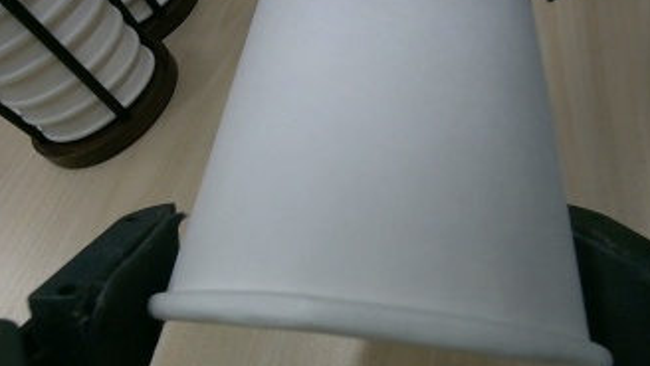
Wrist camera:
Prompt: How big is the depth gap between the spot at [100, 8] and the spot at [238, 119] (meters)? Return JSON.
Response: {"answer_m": 0.160}

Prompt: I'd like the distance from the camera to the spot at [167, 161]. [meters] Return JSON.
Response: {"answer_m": 0.242}

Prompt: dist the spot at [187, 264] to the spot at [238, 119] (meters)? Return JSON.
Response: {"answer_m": 0.025}

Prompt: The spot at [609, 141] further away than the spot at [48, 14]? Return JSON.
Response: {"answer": false}

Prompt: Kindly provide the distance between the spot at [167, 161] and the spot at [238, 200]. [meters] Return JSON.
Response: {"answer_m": 0.196}

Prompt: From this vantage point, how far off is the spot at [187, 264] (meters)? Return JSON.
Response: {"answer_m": 0.065}

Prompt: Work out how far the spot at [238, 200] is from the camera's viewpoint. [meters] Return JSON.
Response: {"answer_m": 0.062}

